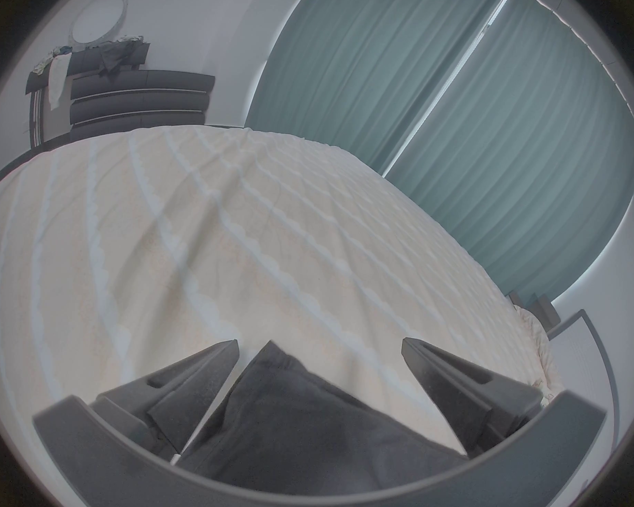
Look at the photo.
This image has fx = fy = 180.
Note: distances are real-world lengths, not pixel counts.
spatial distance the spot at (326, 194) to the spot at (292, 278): 24.3 cm
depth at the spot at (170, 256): 12.9 cm
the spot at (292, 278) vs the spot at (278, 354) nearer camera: the spot at (278, 354)
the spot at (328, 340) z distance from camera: 14.9 cm
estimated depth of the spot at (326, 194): 36.5 cm
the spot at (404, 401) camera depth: 13.2 cm
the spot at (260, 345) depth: 12.2 cm
